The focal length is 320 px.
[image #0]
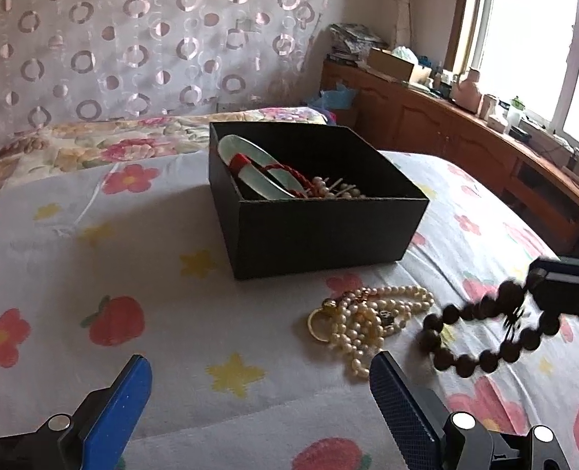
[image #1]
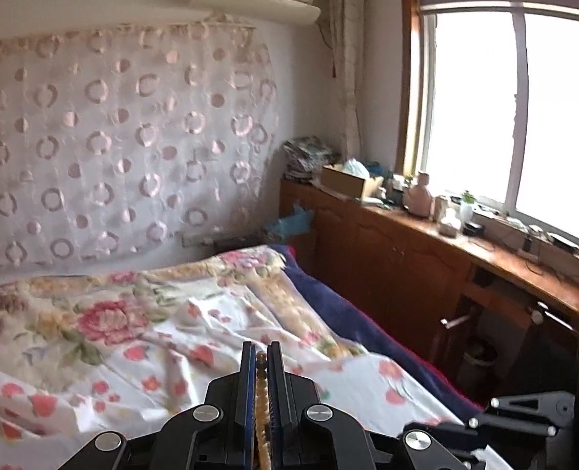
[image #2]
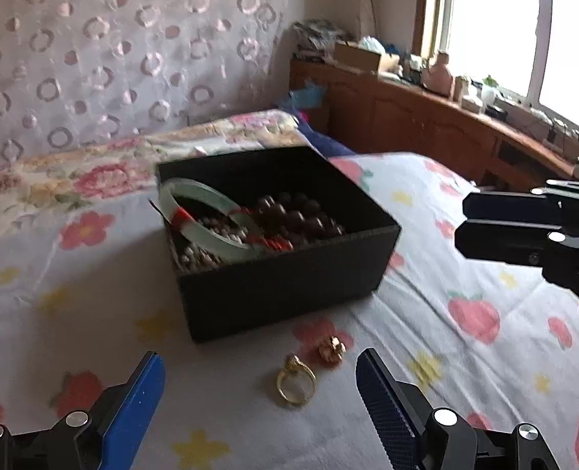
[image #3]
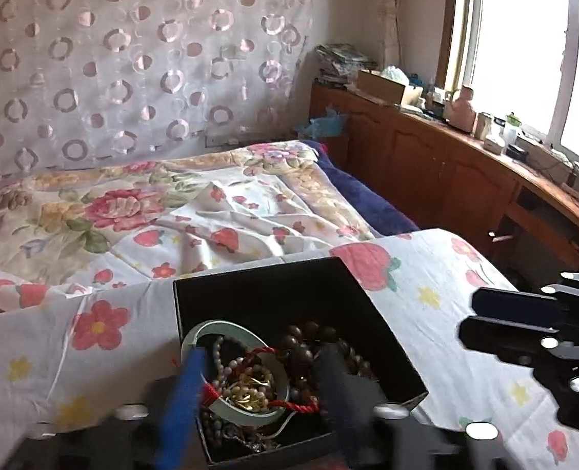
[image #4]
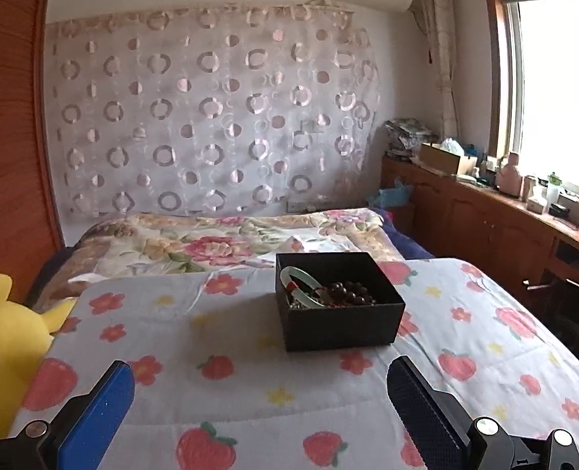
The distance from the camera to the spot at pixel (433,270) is 515 millimeters.
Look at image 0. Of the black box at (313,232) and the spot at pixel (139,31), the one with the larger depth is the spot at pixel (139,31).
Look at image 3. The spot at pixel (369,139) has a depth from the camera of 1728 millimeters.
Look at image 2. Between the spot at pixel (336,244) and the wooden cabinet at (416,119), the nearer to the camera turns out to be the spot at pixel (336,244).
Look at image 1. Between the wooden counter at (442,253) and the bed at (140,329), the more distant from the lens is the wooden counter.
